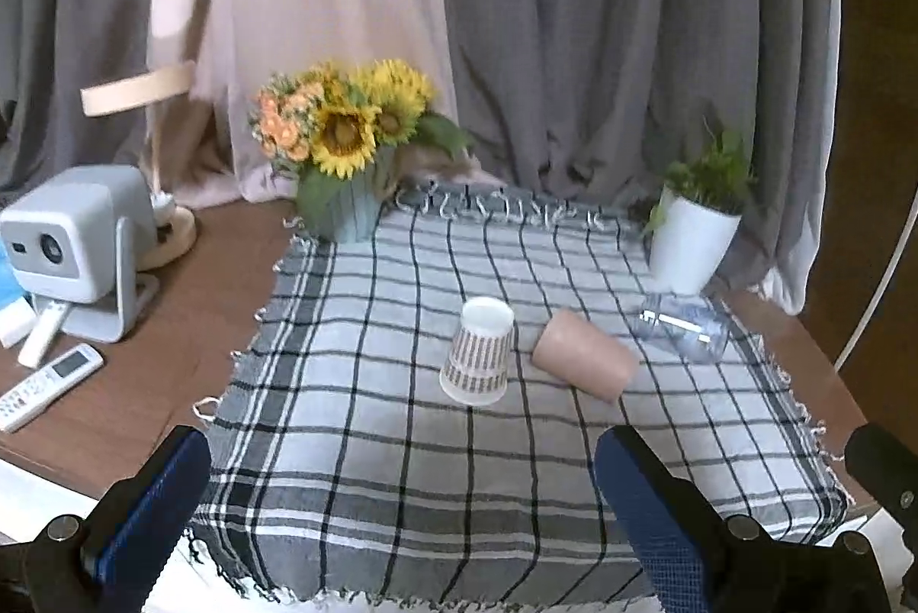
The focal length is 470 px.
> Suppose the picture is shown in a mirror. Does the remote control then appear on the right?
Yes
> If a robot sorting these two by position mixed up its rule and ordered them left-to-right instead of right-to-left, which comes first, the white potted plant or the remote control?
The remote control
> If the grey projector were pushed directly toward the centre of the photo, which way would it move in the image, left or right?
Right
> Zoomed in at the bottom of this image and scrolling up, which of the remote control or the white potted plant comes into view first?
The remote control
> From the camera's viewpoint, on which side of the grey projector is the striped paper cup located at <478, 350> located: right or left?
Right
